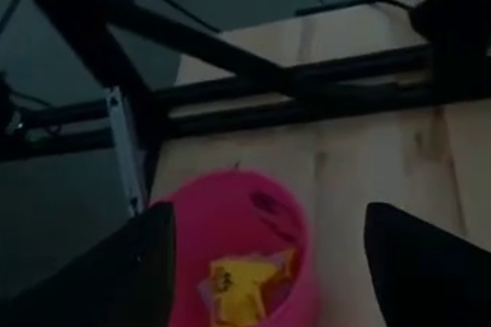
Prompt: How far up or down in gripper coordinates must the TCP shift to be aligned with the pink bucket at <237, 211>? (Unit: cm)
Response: 16.7 cm down.

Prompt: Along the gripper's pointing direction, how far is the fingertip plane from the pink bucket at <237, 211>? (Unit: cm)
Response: 30.7 cm.

